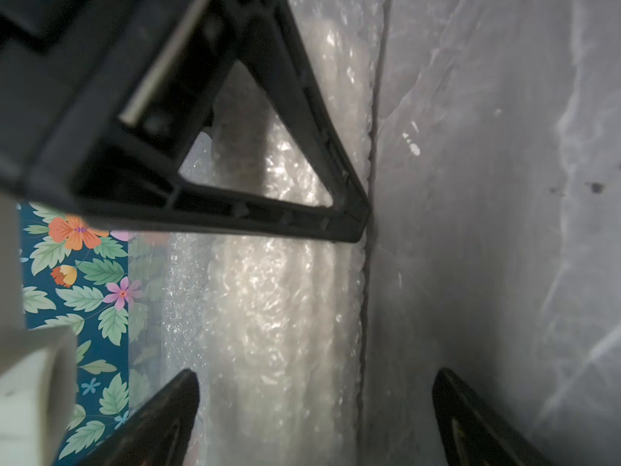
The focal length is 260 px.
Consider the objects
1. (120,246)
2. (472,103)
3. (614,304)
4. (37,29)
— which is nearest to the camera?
(37,29)

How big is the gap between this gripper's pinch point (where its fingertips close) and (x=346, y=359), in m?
0.019

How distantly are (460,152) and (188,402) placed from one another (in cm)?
12.2

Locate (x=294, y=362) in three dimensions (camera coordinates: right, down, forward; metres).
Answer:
(-0.006, 0.046, 0.098)

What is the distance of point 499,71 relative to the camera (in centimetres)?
8.3

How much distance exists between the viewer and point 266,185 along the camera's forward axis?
98 mm

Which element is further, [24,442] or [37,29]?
[24,442]

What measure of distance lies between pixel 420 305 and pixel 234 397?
0.080m

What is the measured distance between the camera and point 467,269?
0.296 feet

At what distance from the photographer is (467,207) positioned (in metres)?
0.090

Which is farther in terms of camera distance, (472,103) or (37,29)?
(472,103)

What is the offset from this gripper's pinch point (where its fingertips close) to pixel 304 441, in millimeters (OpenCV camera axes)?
(-6, 24, 5)

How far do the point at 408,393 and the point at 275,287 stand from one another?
0.230 ft

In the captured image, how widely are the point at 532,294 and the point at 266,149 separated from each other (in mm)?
99

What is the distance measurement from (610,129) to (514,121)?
2.2cm

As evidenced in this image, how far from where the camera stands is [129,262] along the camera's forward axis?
1.752ft

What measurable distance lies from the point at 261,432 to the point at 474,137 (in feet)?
0.415

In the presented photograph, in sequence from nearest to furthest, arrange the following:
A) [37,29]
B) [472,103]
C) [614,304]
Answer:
[37,29], [614,304], [472,103]

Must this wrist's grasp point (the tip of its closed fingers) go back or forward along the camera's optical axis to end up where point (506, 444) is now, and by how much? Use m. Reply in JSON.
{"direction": "back", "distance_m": 0.034}

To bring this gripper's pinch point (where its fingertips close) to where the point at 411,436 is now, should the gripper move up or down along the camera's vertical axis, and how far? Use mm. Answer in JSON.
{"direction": "down", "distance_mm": 28}

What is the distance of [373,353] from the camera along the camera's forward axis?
119mm

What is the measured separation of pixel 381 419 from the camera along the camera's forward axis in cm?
11.6

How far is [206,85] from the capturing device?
0.212 ft

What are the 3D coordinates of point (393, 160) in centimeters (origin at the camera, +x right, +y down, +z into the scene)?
(3.6, -2.9, 11.1)

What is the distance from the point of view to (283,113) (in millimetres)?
84

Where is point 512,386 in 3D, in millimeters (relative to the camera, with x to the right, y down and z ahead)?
(66, 47, 81)

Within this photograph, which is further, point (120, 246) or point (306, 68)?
point (120, 246)
